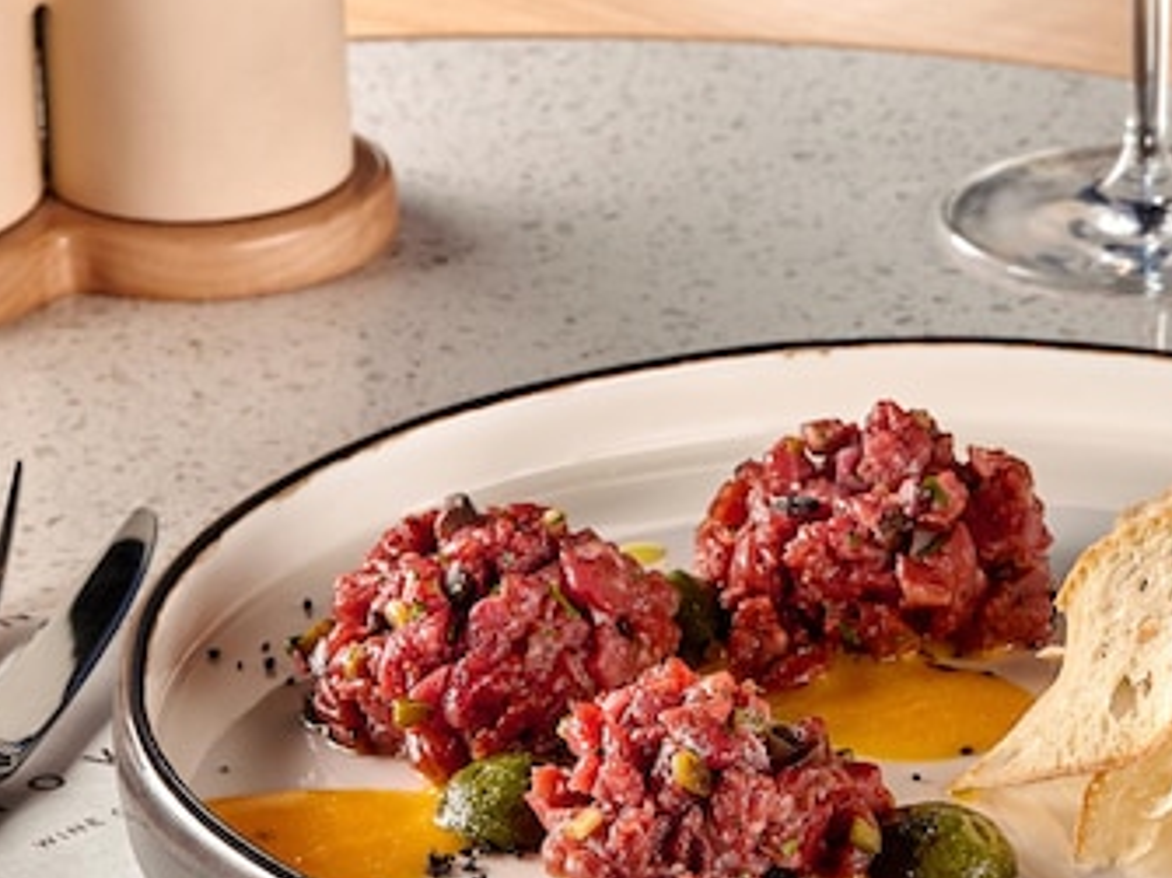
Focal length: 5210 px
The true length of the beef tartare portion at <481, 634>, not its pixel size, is 6.5 cm.
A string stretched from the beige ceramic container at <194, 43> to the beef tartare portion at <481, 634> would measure 26.1 cm.
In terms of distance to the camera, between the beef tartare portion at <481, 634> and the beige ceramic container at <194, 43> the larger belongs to the beige ceramic container.
